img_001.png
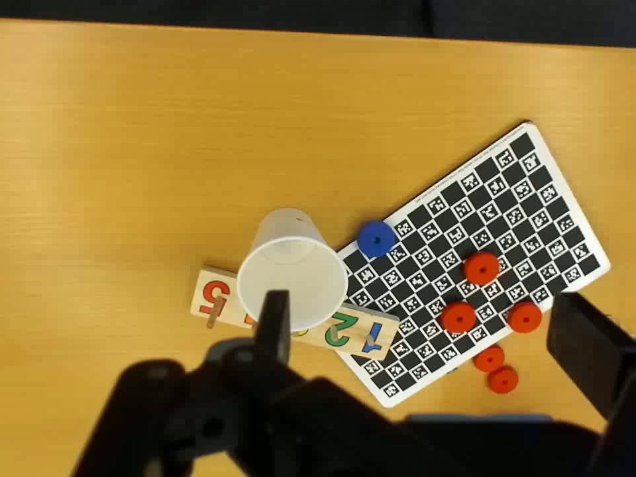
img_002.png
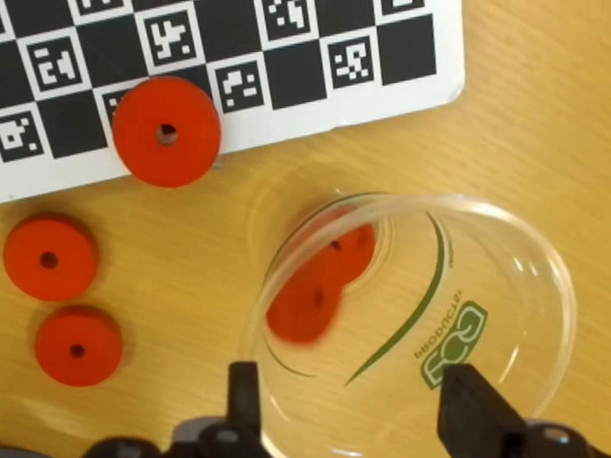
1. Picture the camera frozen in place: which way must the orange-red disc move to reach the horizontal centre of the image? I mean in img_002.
Right.
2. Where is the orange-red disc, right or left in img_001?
Right.
